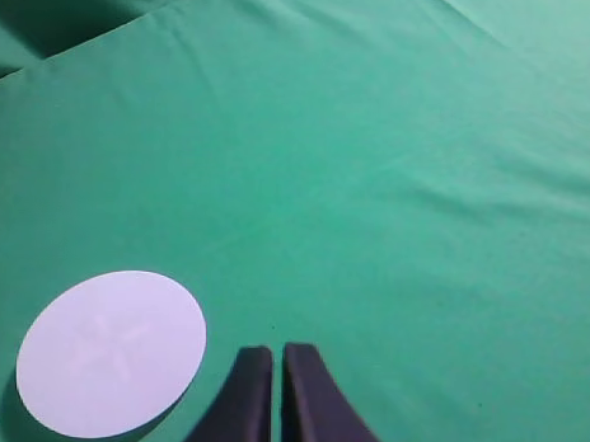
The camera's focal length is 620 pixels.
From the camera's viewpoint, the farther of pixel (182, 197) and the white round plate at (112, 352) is pixel (182, 197).
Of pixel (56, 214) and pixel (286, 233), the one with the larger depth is pixel (56, 214).
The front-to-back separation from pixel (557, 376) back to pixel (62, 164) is 212 mm.
